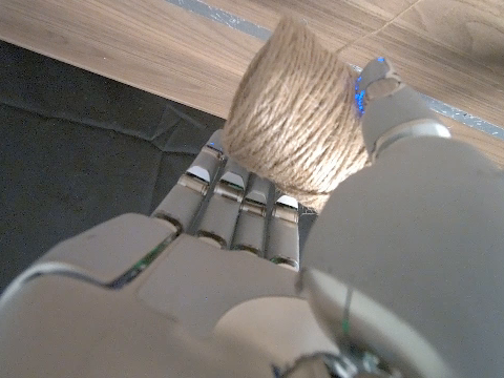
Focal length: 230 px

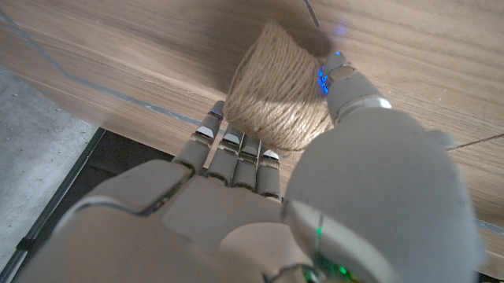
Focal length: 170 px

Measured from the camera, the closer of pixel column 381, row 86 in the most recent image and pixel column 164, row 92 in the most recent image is pixel column 381, row 86 in the most recent image.
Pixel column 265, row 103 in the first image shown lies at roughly 104 millimeters from the camera.
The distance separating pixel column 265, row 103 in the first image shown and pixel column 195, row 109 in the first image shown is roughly 473 millimeters.
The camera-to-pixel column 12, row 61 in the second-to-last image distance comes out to 512 millimeters.
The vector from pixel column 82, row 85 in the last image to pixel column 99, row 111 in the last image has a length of 108 millimeters.
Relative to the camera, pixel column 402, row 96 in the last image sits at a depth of 139 millimeters.
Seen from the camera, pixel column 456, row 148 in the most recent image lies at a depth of 162 millimeters.
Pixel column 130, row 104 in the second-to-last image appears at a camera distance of 527 millimeters.
